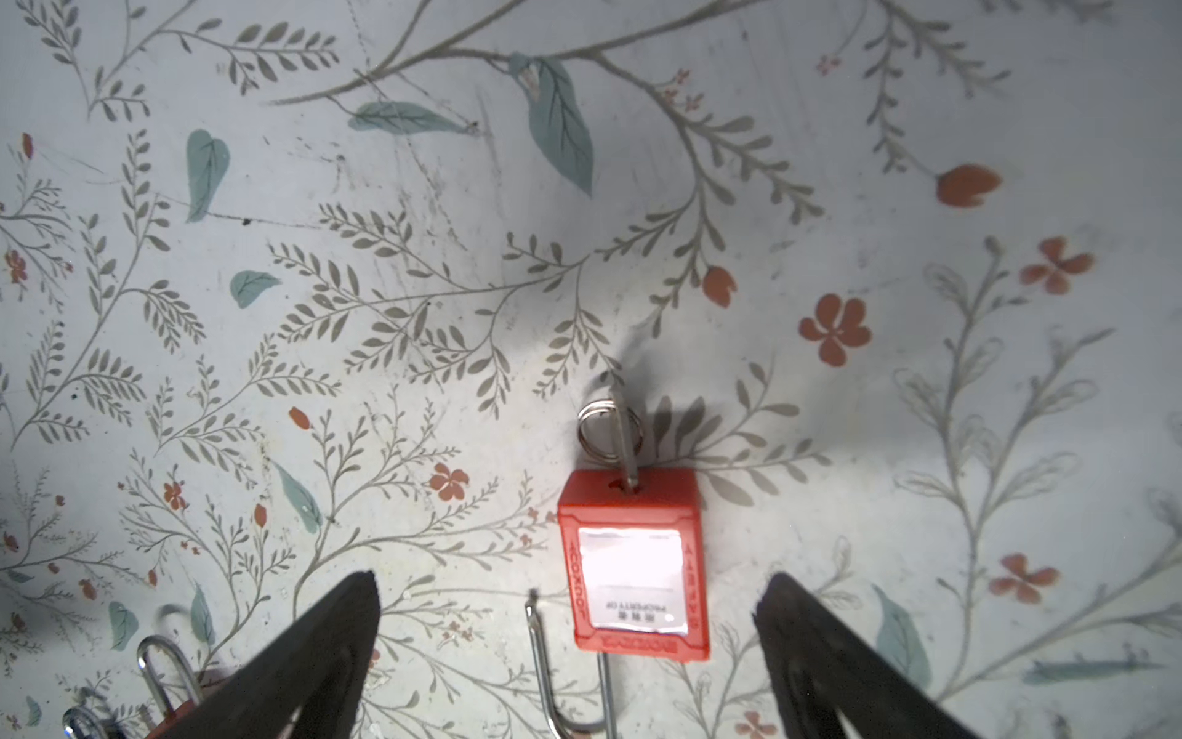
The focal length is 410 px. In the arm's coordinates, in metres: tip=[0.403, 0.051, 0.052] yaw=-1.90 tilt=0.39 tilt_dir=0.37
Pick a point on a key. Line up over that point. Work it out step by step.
Key: at (623, 441)
Where the gripper would land: (584, 542)
Error right in the image ≈ 0.009 m
Error up in the image ≈ 0.024 m
Image right, in the arm's axes = (cos(yaw), sin(yaw)) = (cos(-1.90), sin(-1.90)) = (-0.323, -0.946)
Image up, in the arm's axes = (-sin(yaw), cos(yaw)) = (0.946, -0.323)
Move = error right * image right + error up * image up = 0.009 * (-0.323, -0.946) + 0.024 * (0.946, -0.323) = (0.020, -0.016) m
Target = tip + move = (0.403, 0.051) + (0.020, -0.016) = (0.423, 0.035) m
Distance to move = sqrt(0.020^2 + (-0.016)^2) = 0.026 m
Lined up before moving (within 0.02 m)? 0.026 >= 0.02, so no
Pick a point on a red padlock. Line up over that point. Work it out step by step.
Red padlock: at (632, 561)
Where the gripper would land: (584, 542)
Error right in the image ≈ 0.013 m
Error up in the image ≈ -0.004 m
Image right, in the arm's axes = (cos(yaw), sin(yaw)) = (cos(-1.90), sin(-1.90)) = (-0.323, -0.946)
Image up, in the arm's axes = (-sin(yaw), cos(yaw)) = (0.946, -0.323)
Move = error right * image right + error up * image up = 0.013 * (-0.323, -0.946) + (-0.004) * (0.946, -0.323) = (-0.008, -0.011) m
Target = tip + move = (0.403, 0.051) + (-0.008, -0.011) = (0.395, 0.040) m
Distance to move = sqrt((-0.008)^2 + (-0.011)^2) = 0.014 m
Lined up before moving (within 0.02 m)? 0.014 < 0.02, so yes
